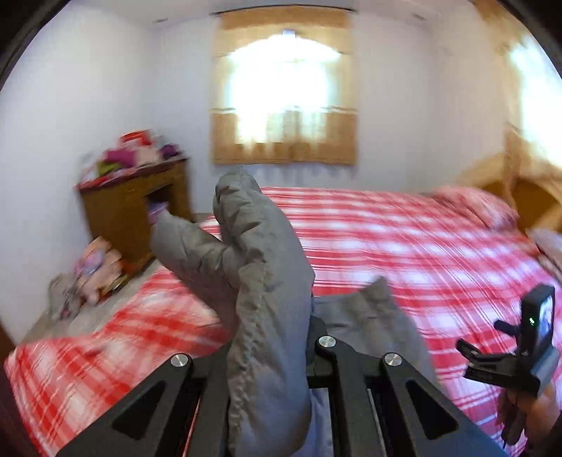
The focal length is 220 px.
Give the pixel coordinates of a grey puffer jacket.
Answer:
(260, 281)

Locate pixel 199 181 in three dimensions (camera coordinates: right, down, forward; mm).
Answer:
(-904, -649, 2171)

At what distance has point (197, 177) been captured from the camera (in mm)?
2150

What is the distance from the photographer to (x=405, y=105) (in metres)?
1.642

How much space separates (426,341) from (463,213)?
1.054 m

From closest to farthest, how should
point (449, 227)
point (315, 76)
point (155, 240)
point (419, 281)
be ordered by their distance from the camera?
point (155, 240)
point (419, 281)
point (449, 227)
point (315, 76)

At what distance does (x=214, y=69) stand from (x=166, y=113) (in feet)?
2.327

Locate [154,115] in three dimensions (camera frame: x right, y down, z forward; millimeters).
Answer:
(-1471, -1448, 1840)

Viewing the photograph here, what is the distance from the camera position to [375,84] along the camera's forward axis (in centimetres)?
159.4

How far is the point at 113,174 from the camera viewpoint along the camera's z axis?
1.114 metres

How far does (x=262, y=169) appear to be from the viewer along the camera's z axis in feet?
6.888

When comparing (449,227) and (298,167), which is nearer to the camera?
(449,227)

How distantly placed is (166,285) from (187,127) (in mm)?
2115

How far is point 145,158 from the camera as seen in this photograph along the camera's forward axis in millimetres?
1483

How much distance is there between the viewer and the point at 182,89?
1729mm

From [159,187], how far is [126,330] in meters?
1.645

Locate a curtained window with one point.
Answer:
(284, 105)

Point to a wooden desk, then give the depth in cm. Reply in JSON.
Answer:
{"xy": [134, 211], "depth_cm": 131.5}

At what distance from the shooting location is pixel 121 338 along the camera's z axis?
0.945ft

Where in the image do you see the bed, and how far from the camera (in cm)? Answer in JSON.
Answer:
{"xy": [404, 246], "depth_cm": 62.5}

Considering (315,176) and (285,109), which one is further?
(315,176)
